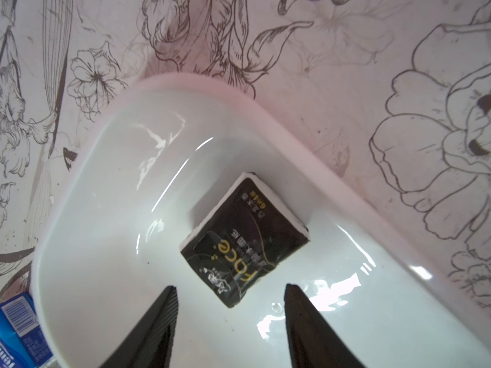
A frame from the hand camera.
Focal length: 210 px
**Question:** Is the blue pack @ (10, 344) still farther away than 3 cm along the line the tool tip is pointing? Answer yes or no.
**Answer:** yes

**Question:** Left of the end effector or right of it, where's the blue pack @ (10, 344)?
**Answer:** left

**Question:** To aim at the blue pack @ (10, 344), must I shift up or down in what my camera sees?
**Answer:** down

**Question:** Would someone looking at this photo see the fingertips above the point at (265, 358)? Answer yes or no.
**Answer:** yes

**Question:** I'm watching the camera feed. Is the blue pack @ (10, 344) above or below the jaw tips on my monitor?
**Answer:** below

